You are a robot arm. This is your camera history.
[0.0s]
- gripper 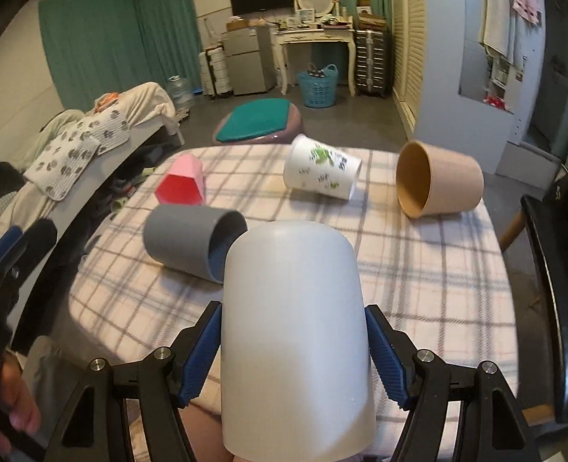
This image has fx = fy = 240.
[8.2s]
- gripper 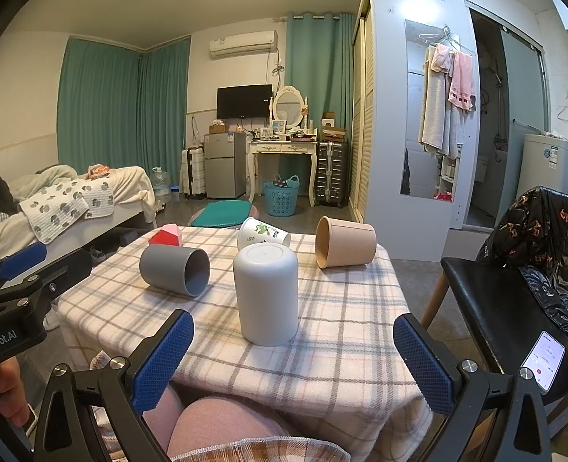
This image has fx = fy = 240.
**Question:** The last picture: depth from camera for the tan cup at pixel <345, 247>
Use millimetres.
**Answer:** Approximately 372 mm

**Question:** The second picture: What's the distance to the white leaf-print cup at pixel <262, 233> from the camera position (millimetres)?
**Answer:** Approximately 417 mm

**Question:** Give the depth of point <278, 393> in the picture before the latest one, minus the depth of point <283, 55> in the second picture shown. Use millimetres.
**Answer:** -2357 mm

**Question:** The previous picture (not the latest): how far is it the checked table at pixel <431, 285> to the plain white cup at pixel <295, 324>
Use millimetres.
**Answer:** Approximately 182 mm

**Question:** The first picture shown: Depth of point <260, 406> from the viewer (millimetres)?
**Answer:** Approximately 67 mm

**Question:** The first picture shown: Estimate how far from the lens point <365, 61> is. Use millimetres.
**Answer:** Approximately 1702 mm

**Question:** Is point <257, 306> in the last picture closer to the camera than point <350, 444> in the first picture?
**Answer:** No

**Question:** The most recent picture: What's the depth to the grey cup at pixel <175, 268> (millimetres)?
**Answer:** Approximately 303 mm

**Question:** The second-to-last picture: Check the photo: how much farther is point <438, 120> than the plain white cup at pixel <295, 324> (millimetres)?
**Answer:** Approximately 906 mm

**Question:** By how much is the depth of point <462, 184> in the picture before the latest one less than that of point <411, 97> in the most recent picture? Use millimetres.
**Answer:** 916 mm

